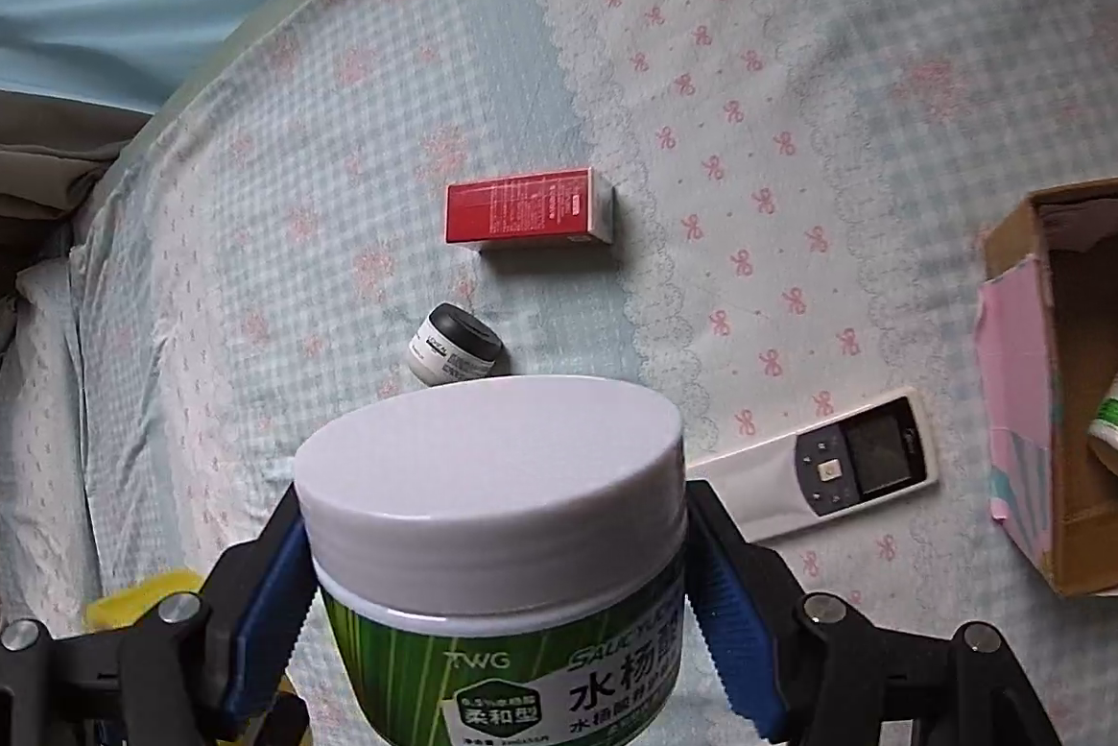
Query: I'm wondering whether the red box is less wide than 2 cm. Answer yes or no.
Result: no
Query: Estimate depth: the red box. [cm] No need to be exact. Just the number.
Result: 36
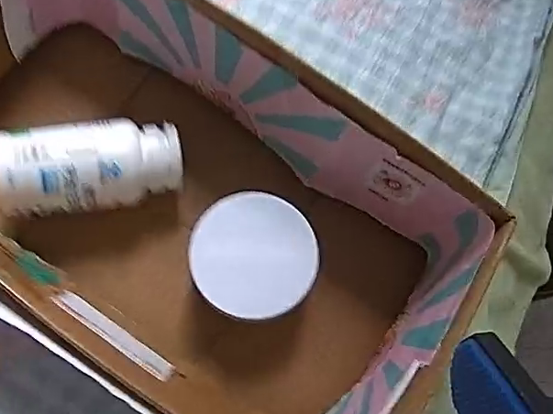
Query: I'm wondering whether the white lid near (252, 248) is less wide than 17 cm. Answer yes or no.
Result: yes
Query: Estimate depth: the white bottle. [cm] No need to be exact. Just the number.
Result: 30
